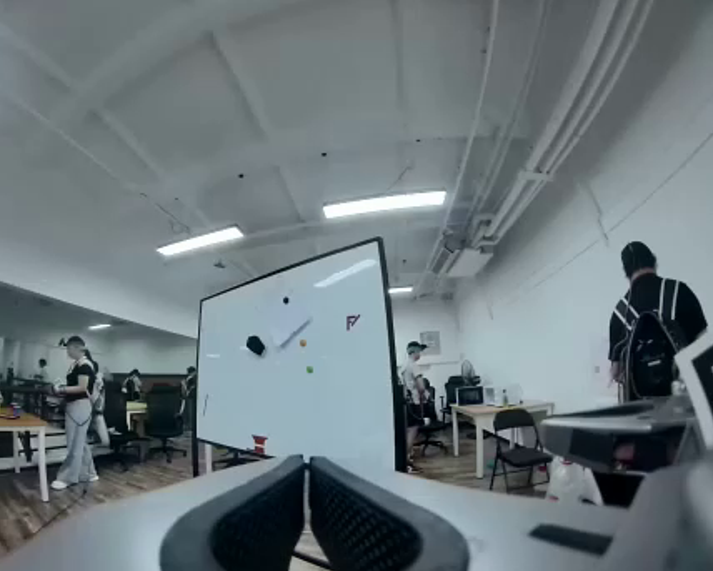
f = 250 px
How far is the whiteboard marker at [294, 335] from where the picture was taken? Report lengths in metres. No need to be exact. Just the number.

1.08

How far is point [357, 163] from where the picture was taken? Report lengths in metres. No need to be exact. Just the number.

3.19

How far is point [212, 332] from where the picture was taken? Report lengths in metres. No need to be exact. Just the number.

1.34

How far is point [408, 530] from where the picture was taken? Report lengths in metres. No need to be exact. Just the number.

0.05

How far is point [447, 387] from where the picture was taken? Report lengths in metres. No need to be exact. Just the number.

4.61

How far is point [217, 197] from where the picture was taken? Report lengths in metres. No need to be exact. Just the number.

3.31

